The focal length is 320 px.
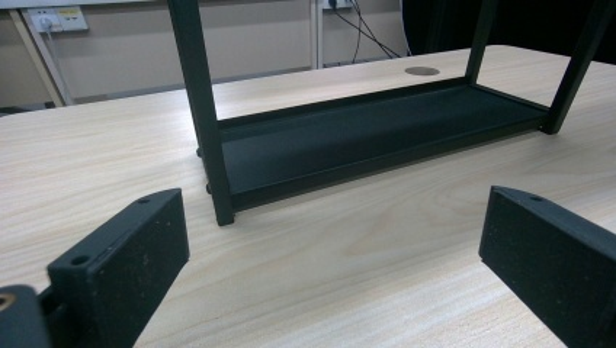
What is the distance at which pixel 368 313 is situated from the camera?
0.182 m

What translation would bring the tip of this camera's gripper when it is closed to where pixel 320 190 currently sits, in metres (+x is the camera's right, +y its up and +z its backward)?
(0.001, -0.007, -0.173)

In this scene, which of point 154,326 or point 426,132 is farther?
point 426,132

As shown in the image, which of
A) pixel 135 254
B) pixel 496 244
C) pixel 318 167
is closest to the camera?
pixel 135 254

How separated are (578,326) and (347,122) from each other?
0.332 metres

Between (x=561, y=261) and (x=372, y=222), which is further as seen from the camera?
(x=372, y=222)

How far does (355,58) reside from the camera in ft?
5.363

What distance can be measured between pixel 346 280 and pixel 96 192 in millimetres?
256

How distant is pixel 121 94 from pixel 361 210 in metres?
1.401

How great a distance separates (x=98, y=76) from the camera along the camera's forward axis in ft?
4.130

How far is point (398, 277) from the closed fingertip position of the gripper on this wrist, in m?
0.118

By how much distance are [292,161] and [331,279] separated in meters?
0.139

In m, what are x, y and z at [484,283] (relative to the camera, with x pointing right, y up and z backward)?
(0.110, -0.068, -0.196)

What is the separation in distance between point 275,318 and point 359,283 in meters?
0.057

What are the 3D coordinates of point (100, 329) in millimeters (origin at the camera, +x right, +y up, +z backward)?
(-40, -30, -61)

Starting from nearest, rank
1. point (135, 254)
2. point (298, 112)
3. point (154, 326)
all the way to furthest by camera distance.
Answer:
point (135, 254) → point (154, 326) → point (298, 112)

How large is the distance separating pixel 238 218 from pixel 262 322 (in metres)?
0.098

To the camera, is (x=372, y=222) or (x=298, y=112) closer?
(x=372, y=222)

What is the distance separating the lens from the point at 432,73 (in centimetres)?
57.9

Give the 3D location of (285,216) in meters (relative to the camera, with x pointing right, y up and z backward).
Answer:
(-0.019, -0.034, -0.258)

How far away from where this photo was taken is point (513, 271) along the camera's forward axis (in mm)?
87

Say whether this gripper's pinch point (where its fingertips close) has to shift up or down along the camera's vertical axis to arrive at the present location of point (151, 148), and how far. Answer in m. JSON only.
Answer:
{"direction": "up", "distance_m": 0.039}

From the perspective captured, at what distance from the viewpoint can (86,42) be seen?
1.185 metres

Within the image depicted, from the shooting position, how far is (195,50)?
0.629 feet

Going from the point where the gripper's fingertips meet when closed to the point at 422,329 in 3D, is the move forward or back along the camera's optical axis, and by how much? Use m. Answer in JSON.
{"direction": "forward", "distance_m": 0.059}

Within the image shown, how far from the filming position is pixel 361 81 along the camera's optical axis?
21.72 inches

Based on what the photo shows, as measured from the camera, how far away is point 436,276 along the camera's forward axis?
202mm
